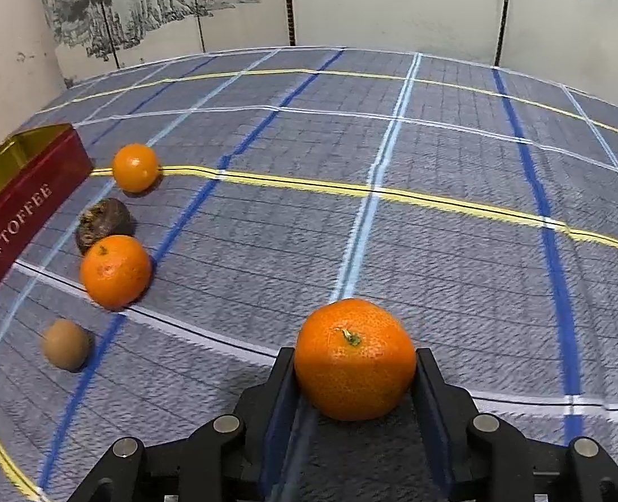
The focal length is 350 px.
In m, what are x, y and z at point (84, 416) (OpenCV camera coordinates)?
(-0.105, 0.071, 0.120)

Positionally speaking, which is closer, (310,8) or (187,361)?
(187,361)

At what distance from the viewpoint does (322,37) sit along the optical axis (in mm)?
732

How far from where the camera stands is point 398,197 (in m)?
0.19

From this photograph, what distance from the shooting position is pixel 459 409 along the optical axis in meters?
0.08

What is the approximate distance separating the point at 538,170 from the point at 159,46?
1375 mm

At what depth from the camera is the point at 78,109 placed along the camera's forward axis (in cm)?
44.4

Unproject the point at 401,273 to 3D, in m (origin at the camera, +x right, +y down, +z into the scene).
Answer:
(0.043, 0.010, 0.156)

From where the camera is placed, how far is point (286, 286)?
158 millimetres

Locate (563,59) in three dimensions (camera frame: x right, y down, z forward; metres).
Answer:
(0.521, -0.426, 0.507)

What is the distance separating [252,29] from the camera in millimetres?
832

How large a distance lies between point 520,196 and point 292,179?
144 mm

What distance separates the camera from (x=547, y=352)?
117mm

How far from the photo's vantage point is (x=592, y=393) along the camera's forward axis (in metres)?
0.10

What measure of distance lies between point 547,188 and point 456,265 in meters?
0.11

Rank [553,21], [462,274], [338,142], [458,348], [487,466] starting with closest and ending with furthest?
1. [487,466]
2. [458,348]
3. [462,274]
4. [338,142]
5. [553,21]

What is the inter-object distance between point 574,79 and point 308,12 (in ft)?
2.05

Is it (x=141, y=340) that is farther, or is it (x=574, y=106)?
(x=574, y=106)

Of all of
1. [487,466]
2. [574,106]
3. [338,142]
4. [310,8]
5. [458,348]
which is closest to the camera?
[487,466]

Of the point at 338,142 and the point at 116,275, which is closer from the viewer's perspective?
the point at 116,275

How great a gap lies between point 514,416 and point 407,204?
12.5 cm

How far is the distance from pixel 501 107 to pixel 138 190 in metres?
0.32

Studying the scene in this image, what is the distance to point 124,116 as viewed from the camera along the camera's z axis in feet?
1.17
